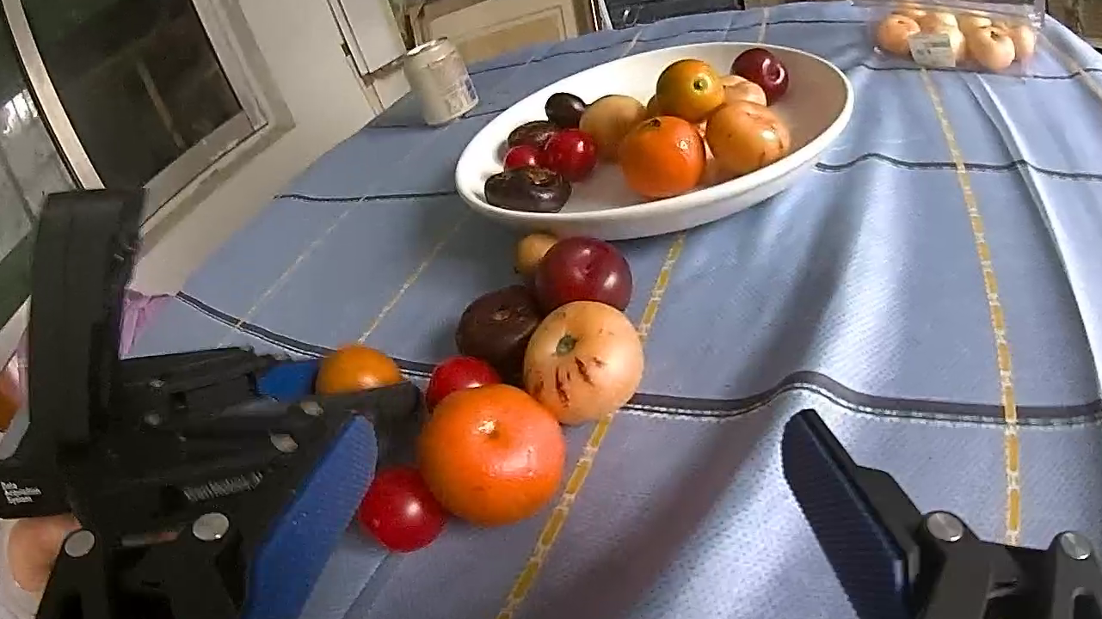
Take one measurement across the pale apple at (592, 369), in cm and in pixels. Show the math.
True size ~ 4.4 cm
Endpoints: (540, 322), (628, 401)
Size in pixels = sqrt((628 - 540)**2 + (401 - 322)**2) = 118 px
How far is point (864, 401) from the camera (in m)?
0.157
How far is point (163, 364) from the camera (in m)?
0.180
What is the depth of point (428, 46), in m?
0.526
